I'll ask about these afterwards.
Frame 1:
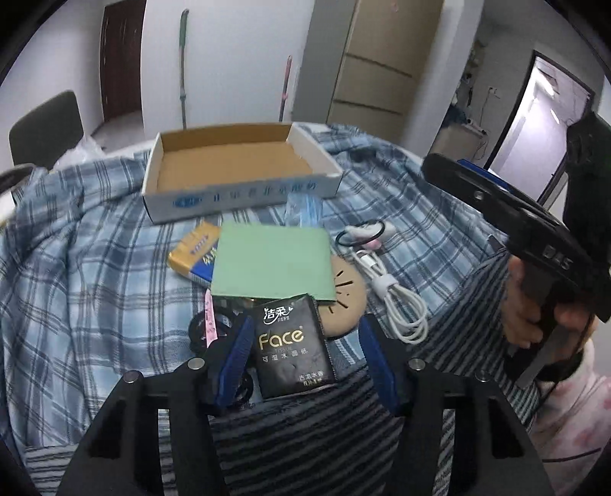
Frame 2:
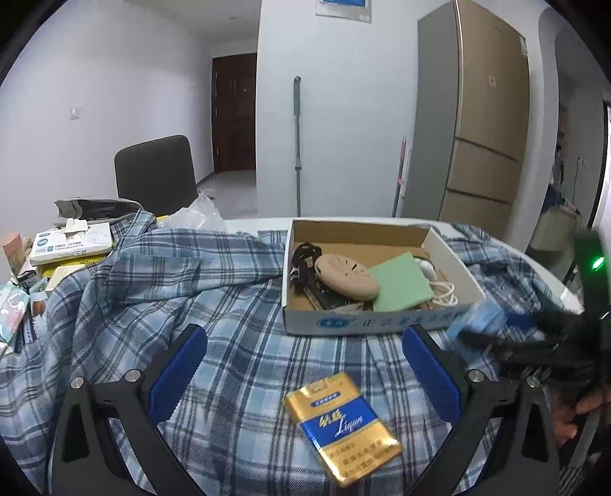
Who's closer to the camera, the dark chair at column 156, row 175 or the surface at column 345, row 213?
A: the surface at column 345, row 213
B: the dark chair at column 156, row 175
B
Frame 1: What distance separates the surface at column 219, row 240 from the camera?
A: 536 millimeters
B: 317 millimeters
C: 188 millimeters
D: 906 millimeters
C
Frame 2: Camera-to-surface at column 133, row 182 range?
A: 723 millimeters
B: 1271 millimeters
A
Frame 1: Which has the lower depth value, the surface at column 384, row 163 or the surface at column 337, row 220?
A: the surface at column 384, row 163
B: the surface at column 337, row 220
B
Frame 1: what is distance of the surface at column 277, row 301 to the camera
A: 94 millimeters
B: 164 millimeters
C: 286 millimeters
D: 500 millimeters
B
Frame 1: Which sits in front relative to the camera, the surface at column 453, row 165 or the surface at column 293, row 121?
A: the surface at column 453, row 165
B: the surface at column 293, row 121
A
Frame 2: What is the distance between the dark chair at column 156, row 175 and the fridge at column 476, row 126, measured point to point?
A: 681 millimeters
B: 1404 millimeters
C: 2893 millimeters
B
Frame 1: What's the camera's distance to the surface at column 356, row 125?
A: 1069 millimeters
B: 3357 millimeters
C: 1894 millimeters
A
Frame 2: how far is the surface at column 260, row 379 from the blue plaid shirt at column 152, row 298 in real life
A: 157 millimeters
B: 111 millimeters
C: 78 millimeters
A
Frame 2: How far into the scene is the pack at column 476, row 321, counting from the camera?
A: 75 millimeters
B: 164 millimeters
B
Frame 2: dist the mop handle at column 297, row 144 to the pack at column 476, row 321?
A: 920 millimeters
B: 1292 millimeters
B
